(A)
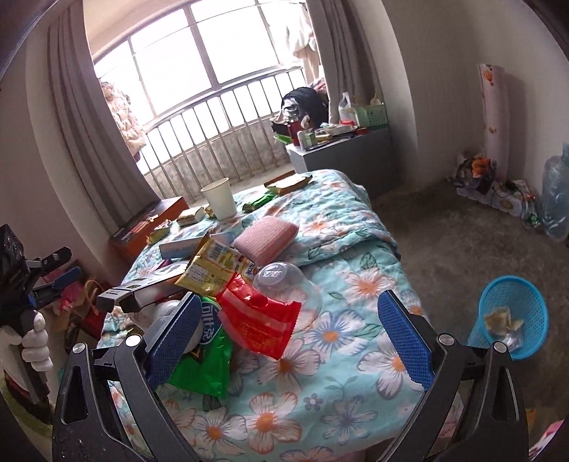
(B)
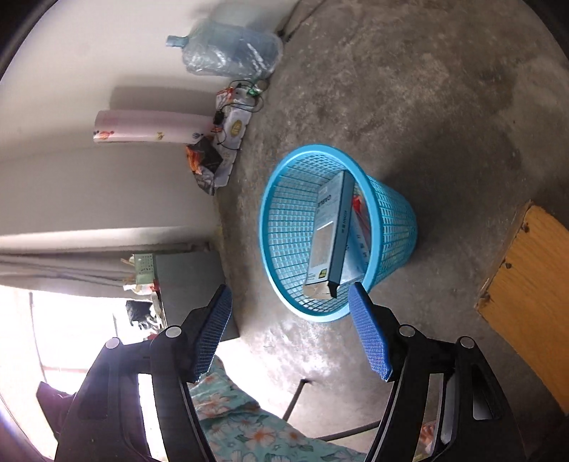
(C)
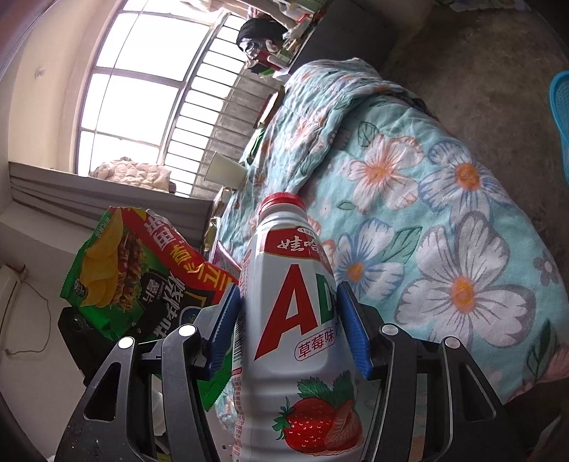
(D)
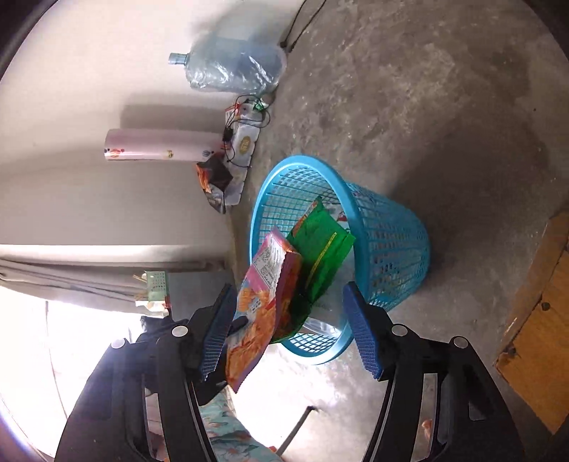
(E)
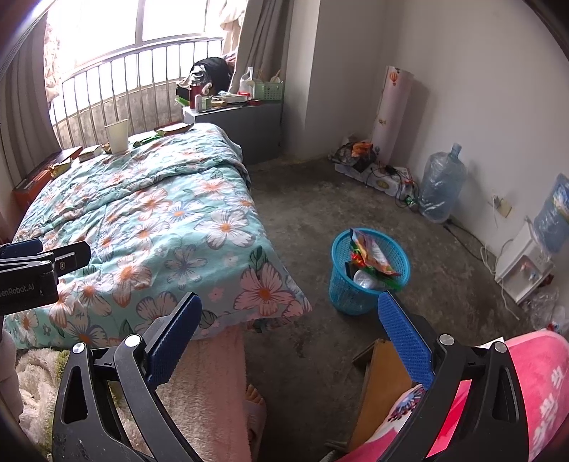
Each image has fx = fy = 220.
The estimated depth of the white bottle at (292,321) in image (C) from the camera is 0.09 m.
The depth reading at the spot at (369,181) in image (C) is 0.15 m.
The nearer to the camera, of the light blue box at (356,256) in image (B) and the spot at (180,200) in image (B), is the light blue box at (356,256) in image (B).
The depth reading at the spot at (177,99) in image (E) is 1.42 m.
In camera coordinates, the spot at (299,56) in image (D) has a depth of 0.62 m.
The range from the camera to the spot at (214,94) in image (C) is 1.84 m.
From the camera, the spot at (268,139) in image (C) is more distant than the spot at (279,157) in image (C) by 0.07 m.
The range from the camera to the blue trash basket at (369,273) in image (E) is 0.53 m.
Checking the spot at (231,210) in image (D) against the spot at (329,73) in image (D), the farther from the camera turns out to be the spot at (231,210) in image (D).
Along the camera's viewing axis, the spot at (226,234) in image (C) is 0.47 m out.
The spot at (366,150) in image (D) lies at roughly 0.41 m from the camera.
